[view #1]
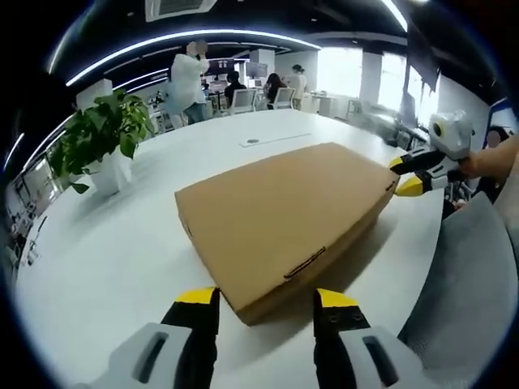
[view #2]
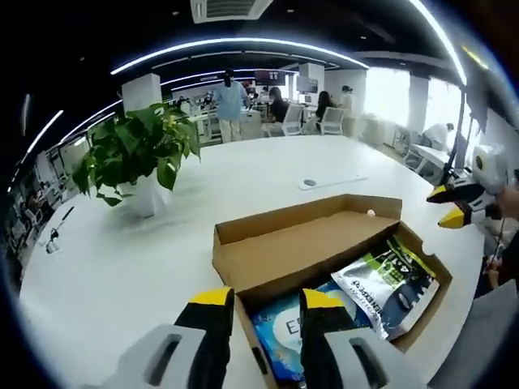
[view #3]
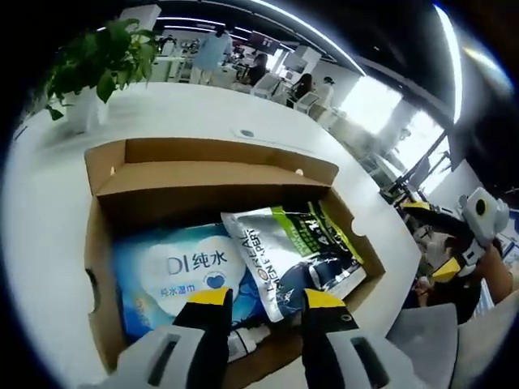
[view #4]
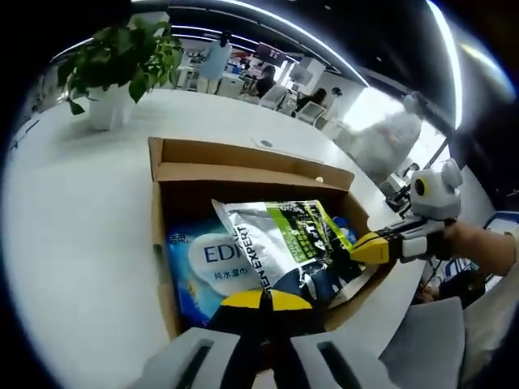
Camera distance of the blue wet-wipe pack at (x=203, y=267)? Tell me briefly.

Approximately 14.9 cm.

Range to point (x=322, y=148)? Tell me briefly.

76.0 cm.

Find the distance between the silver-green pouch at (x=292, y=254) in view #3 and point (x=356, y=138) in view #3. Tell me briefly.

Approximately 504.9 cm.

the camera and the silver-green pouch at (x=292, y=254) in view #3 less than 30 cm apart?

Yes

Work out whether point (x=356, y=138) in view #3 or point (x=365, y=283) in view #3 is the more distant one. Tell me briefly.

Farther: point (x=356, y=138) in view #3

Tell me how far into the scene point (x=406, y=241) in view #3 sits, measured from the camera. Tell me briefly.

Close to 51.7 cm.

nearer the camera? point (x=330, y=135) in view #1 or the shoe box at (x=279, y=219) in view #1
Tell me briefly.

It looks like the shoe box at (x=279, y=219) in view #1 is nearer.

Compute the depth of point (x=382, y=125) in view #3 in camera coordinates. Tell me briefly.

About 340.5 cm from the camera.

